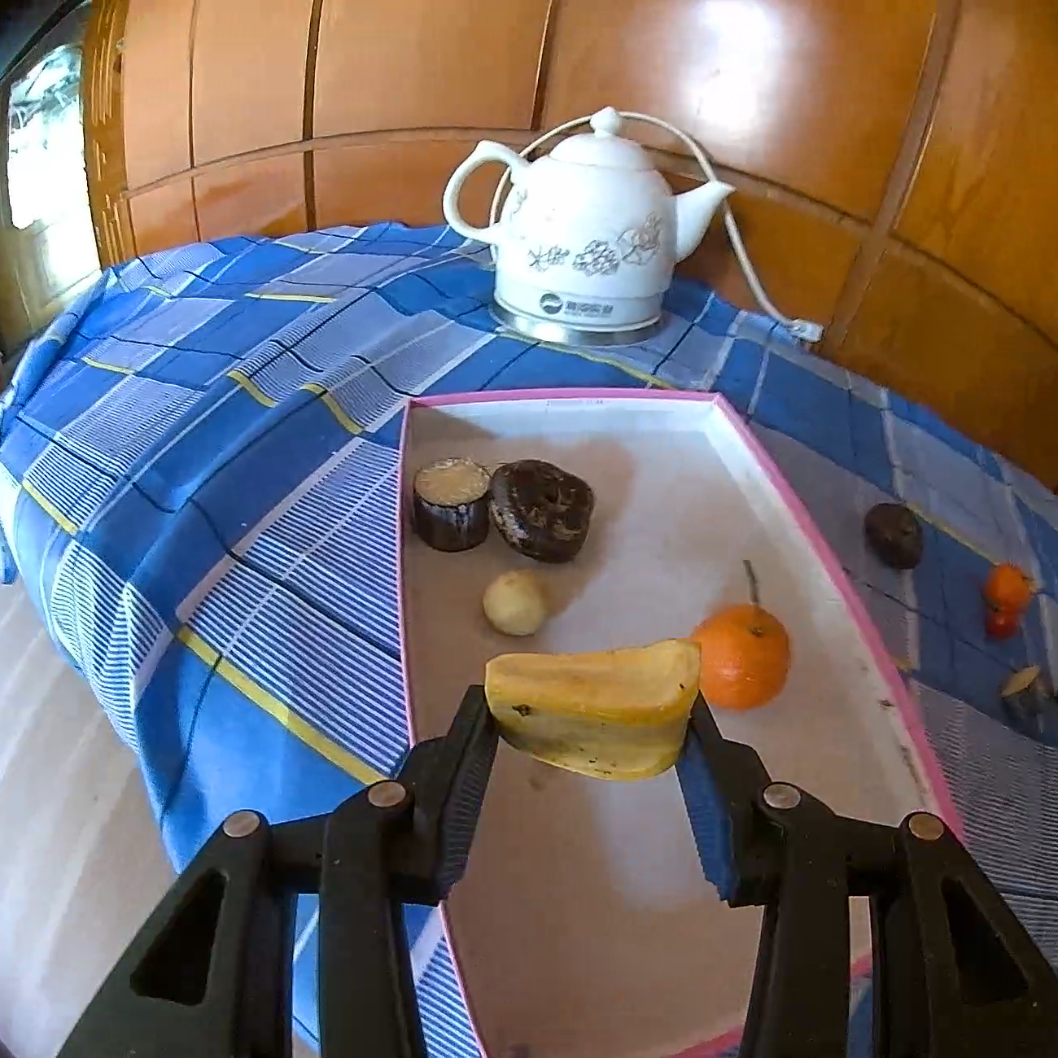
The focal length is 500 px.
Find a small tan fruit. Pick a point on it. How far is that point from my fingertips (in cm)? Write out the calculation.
Where the fingertips would meet: at (580, 697), depth ≈ 13.1 cm
Small tan fruit: at (514, 604), depth ≈ 18.6 cm
Ahead = object depth - fingertip depth = 18.6 - 13.1 = 5.5 cm
Right of the fingertips ≈ -2.5 cm
Down from the fingertips ≈ -2.1 cm
Total distance = √(ahead² + right² + down²) = √(5.5² + (-2.5)² + (-2.1)²) = 6.4 cm
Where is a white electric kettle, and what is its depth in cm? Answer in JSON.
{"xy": [592, 233], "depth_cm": 30.2}
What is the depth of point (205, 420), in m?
0.248
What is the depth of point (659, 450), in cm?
29.0
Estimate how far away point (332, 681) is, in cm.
17.4
